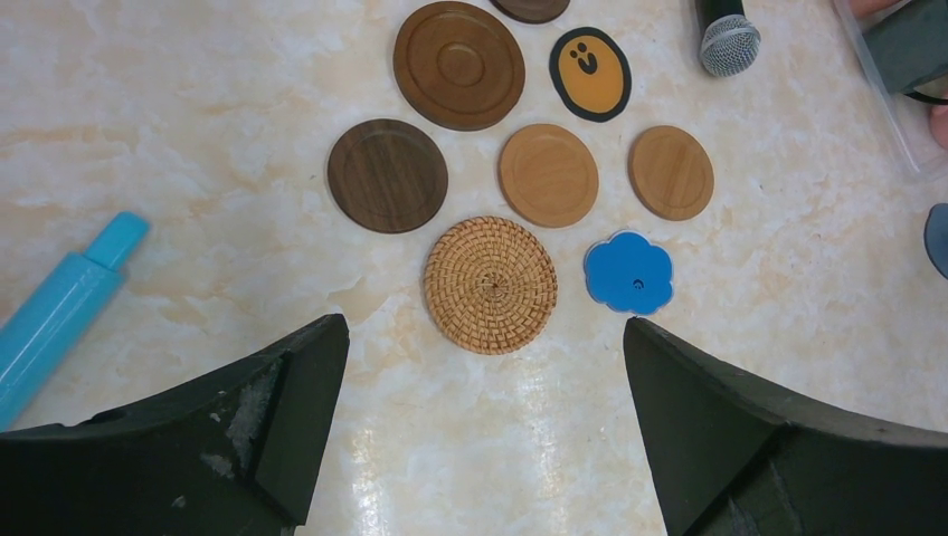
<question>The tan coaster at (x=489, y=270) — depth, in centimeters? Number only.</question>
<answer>37.6</answer>
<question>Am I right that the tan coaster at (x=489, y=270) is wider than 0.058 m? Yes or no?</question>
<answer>yes</answer>
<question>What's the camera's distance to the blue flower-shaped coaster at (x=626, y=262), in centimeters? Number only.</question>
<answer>41.7</answer>
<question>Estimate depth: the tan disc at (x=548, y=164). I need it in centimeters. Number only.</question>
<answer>40.6</answer>
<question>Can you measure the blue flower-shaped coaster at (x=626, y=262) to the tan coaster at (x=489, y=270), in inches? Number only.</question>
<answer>5.0</answer>
